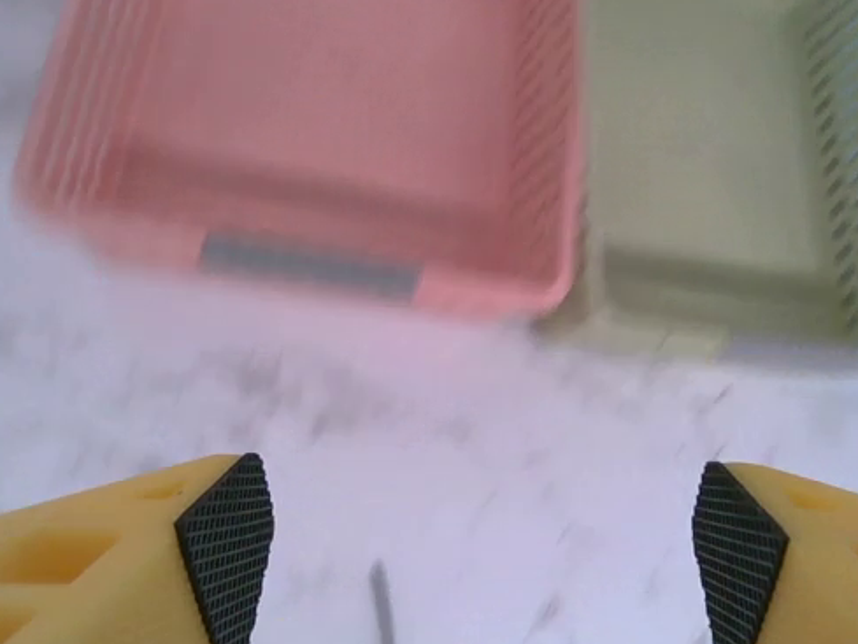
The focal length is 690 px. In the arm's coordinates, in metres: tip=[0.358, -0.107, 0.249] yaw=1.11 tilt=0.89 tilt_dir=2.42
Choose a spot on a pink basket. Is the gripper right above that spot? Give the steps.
Pink basket: at (311, 78)
Spot straight below the gripper: (323, 514)
Gap right in the picture ≈ -0.028 m
Gap up in the picture ≈ 0.221 m
Picture right, in the arm's axes = (cos(yaw), sin(yaw)) = (cos(1.11), sin(1.11)) = (0.445, 0.896)
Picture up, in the arm's axes = (-sin(yaw), cos(yaw)) = (-0.896, 0.445)
Move = gap right × picture right + gap up × picture up = -0.028 × (0.445, 0.896) + 0.221 × (-0.896, 0.445) = (-0.210, 0.073) m
Goal = tip + move = (0.358, -0.107) + (-0.210, 0.073) = (0.148, -0.034) m
Length of the move = √((-0.210)² + 0.073²) = 0.222 m
Lined up (within 0.02 m)? 0.222 ≥ 0.02, so no
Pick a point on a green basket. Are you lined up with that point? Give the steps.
Green basket: at (764, 221)
Spot straight below the gripper: (323, 514)
Gap right in the picture ≈ 0.252 m
Gap up in the picture ≈ 0.179 m
Picture right, in the arm's axes = (cos(yaw), sin(yaw)) = (cos(1.11), sin(1.11)) = (0.445, 0.896)
Picture up, in the arm's axes = (-sin(yaw), cos(yaw)) = (-0.896, 0.445)
Move = gap right × picture right + gap up × picture up = 0.252 × (0.445, 0.896) + 0.179 × (-0.896, 0.445) = (-0.048, 0.305) m
Goal = tip + move = (0.358, -0.107) + (-0.048, 0.305) = (0.310, 0.198) m
Length of the move = √((-0.048)² + 0.305²) = 0.309 m
Lined up (within 0.02 m)? 0.309 ≥ 0.02, so no
